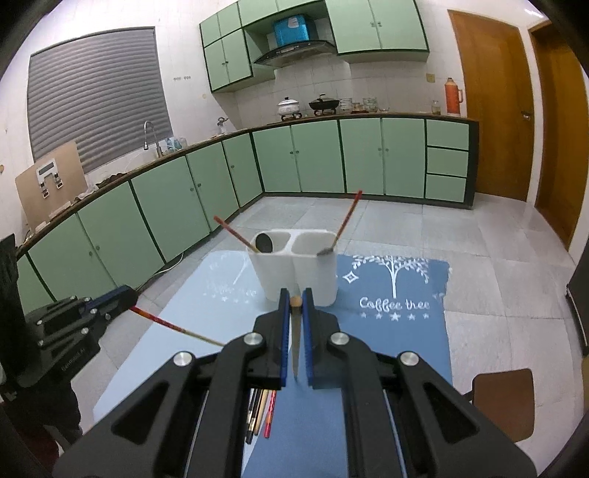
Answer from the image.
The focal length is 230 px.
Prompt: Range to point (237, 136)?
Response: Maybe 197 centimeters.

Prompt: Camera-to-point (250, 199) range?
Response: I'd say 229 centimeters.

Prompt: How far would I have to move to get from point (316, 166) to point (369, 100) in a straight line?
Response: Just about 80 centimeters.

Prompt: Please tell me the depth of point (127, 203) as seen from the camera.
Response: Close to 116 centimeters.

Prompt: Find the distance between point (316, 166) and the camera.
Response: Somewhere near 203 centimeters.

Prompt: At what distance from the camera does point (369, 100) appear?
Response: Close to 155 centimeters.

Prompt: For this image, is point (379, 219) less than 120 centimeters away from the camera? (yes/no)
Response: no

